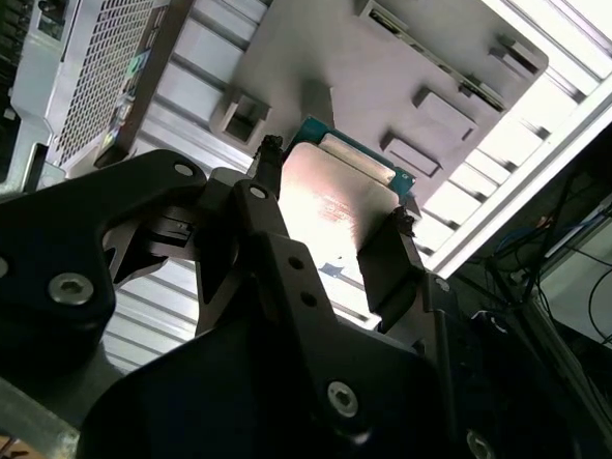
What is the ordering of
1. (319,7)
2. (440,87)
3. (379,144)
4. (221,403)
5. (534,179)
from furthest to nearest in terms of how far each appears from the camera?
(534,179) → (379,144) → (440,87) → (319,7) → (221,403)

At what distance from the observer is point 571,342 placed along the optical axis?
5.279ft

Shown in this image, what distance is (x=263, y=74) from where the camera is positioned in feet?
1.129

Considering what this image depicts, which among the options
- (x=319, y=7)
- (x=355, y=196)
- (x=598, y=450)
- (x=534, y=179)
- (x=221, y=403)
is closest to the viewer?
(x=221, y=403)

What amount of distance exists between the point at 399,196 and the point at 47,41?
16.9 cm

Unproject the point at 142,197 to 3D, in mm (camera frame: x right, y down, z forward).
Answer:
(-35, -7, 88)

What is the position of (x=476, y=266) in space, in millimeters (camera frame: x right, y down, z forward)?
(578, 126, 1399)

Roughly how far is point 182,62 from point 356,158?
0.883 feet

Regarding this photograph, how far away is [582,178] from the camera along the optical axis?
4.273ft

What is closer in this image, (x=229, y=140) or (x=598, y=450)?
(x=598, y=450)

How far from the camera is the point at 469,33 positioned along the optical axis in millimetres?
326

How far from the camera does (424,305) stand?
109 millimetres

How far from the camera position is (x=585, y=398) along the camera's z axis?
110.8 centimetres

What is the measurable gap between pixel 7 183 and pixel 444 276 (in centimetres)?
41.3

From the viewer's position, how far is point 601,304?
1.432 metres

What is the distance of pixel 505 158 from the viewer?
39.3 cm

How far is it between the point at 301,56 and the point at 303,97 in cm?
3.4

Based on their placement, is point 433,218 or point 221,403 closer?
point 221,403

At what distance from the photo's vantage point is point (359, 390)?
0.066 meters

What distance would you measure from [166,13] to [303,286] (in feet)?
1.004

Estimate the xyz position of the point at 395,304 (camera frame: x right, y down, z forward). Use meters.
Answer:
(0.028, 0.023, 0.128)

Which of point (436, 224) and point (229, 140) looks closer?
point (229, 140)

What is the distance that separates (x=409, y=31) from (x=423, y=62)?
2.7 centimetres
